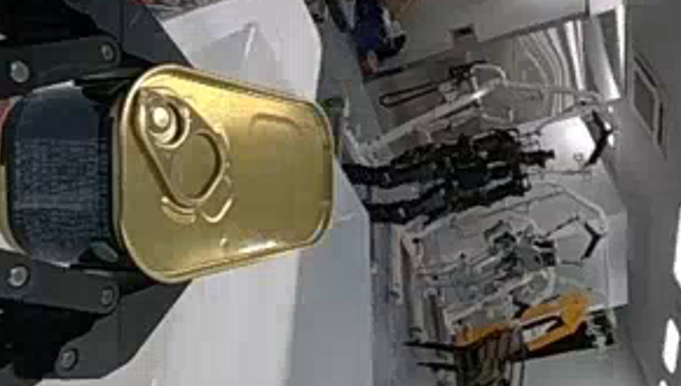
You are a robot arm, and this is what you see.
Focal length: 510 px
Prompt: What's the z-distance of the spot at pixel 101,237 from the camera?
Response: 4.8 inches.

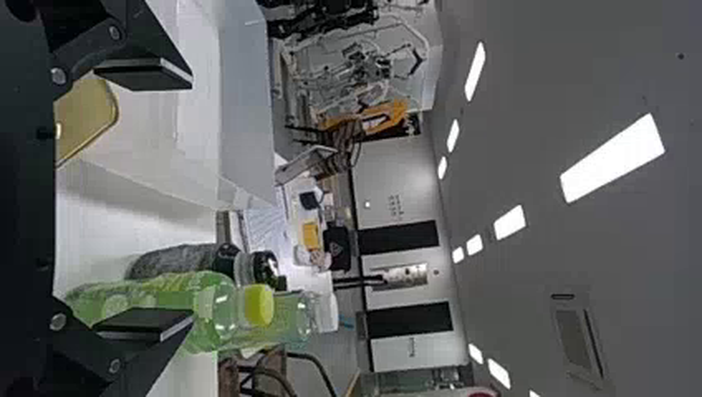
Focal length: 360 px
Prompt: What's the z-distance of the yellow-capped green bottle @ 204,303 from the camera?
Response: 9.9 inches.

